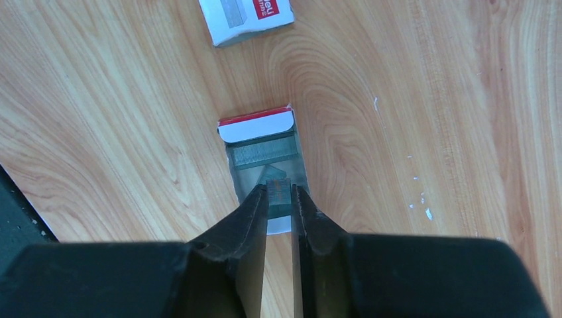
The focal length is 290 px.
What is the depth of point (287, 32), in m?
0.14
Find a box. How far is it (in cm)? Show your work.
Location: (238, 19)
Edge pixels: (207, 23), (289, 23)
Apparent size = 289 - 207 = 82 px
Real size ≈ 3.7 cm
Distance from the camera = focal length × real size / apparent size = 290 × 3.7 / 82 = 13.1 cm
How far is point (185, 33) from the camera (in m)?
0.14
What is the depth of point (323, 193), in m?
0.17
